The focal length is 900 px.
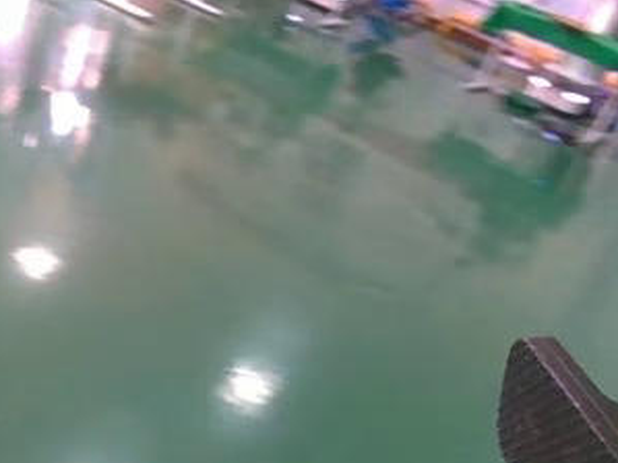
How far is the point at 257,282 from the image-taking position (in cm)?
270.5

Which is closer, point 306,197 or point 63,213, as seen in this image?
point 63,213

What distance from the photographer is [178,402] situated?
2.068 metres

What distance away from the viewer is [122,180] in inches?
117.52

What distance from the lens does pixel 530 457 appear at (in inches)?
5.63

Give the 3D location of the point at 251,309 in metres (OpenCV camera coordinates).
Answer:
(-0.169, 0.219, 2.549)

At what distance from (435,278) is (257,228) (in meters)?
0.628

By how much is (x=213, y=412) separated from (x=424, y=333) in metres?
0.919

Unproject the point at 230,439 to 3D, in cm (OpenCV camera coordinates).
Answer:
(-18.0, 47.2, 202.7)

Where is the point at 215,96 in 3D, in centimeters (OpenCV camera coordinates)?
(-42.4, -59.7, 404.9)

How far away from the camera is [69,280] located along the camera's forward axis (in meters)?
2.354

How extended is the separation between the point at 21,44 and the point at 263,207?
1453mm

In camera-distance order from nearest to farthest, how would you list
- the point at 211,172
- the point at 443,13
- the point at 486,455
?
the point at 486,455 < the point at 211,172 < the point at 443,13

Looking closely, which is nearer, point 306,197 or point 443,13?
point 306,197

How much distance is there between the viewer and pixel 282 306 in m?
2.629

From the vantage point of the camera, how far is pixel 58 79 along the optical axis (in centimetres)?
360.2

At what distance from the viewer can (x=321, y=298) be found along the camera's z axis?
108.73 inches

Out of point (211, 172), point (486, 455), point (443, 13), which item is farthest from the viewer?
point (443, 13)

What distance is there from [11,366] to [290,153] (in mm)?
1953

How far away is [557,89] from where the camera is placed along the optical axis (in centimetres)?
580.5

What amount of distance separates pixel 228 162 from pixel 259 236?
1.833ft

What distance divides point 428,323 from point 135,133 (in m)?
1.307

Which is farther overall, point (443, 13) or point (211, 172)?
point (443, 13)
